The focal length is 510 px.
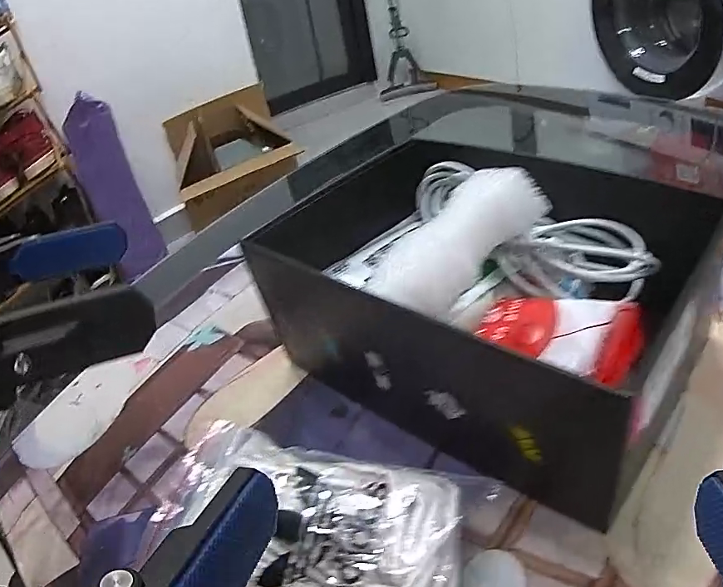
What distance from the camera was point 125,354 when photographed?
0.426 ft

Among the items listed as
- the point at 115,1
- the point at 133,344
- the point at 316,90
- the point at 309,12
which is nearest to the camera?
the point at 133,344

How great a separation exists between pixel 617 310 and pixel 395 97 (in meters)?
2.390

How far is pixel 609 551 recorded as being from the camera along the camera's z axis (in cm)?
14.0

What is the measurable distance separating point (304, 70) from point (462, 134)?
6.623 ft

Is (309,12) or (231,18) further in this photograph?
(309,12)

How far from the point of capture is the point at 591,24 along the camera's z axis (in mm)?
1352

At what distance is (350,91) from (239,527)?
98.70 inches

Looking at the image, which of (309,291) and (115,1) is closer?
(309,291)

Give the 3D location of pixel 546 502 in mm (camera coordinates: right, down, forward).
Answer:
(63, 74, 159)

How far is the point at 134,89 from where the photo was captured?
1.354m

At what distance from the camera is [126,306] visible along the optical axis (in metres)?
0.128

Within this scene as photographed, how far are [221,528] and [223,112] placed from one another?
1507 mm

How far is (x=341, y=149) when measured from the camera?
1.761 ft

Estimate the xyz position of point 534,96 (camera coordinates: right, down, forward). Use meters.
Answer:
(0.197, -0.242, 0.558)

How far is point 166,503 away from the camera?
209 mm

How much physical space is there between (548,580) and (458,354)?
0.270ft

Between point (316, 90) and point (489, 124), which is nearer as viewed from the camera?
point (489, 124)

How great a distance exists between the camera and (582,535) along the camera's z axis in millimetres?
148

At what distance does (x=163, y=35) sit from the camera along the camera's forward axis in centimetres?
132.1

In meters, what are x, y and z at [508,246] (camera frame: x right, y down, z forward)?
(0.065, -0.022, 0.221)

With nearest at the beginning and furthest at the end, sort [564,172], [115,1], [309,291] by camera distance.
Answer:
[309,291] → [564,172] → [115,1]

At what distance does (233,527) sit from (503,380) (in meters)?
0.083
